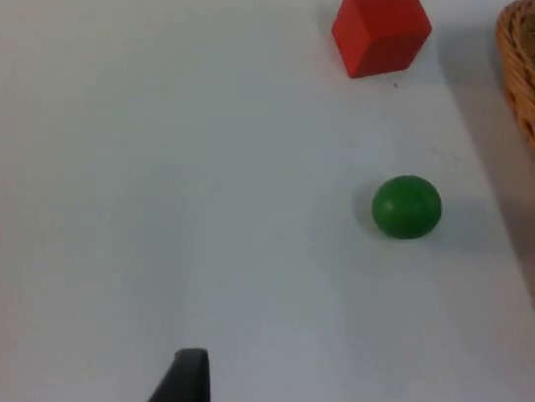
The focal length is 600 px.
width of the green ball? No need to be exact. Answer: 4 centimetres
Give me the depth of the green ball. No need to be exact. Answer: 38 centimetres
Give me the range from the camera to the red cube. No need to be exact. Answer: 42 centimetres
